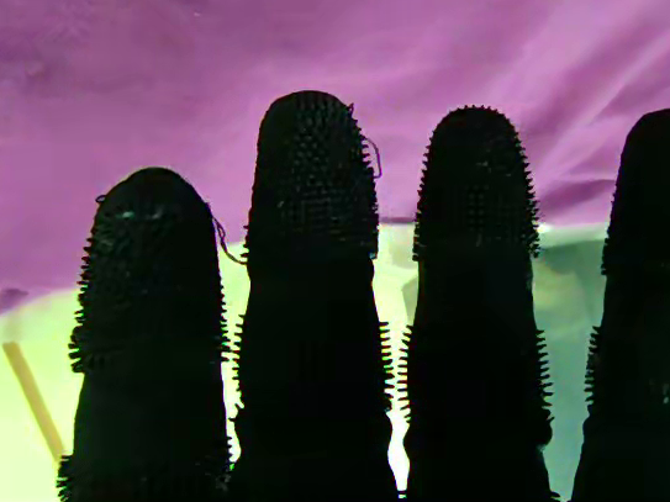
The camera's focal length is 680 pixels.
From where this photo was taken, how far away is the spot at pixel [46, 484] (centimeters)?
approx. 61.3 centimeters

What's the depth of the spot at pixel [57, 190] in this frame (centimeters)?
approx. 18.0 centimeters

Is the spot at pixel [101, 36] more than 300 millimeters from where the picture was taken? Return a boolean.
false

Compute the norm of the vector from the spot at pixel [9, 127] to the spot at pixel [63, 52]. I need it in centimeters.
approx. 2.4 centimeters

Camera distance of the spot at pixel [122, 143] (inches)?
approx. 6.8 inches

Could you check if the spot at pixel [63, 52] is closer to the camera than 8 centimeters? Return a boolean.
false

